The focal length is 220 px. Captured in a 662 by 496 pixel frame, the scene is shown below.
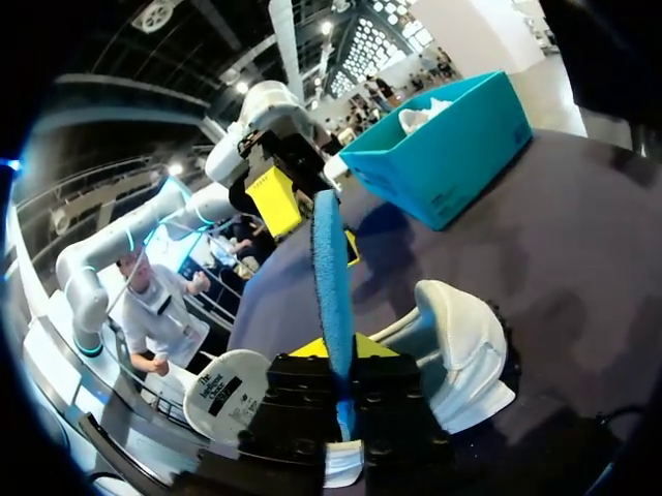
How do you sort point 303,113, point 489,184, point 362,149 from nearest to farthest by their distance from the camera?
point 303,113 → point 489,184 → point 362,149

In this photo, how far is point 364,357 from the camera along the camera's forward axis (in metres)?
0.09

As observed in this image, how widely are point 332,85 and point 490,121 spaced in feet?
24.39

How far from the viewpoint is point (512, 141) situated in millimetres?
249

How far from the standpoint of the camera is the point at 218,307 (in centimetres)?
240.0

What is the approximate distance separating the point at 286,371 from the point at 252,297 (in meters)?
0.74

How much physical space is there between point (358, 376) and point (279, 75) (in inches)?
313.61

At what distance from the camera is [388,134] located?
54.8cm

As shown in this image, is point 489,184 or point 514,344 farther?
point 489,184

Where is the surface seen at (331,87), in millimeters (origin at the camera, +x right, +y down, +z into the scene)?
(-455, -5369, 5497)

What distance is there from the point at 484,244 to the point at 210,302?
2.93 meters

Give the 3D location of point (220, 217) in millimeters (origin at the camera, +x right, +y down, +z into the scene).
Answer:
(-300, -88, 458)

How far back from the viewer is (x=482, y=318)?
89mm

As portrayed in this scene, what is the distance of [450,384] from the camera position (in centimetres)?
8.1

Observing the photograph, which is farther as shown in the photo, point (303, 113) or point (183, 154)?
point (183, 154)

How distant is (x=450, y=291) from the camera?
9.8 centimetres

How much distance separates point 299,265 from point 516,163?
56.4 centimetres

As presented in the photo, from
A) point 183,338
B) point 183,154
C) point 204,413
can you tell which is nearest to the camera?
point 204,413

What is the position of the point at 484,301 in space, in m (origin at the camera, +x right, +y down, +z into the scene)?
(0.139, 0.047, 0.183)

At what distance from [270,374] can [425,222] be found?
30.8 cm

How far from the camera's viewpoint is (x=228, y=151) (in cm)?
28.1

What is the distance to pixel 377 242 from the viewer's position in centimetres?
39.7
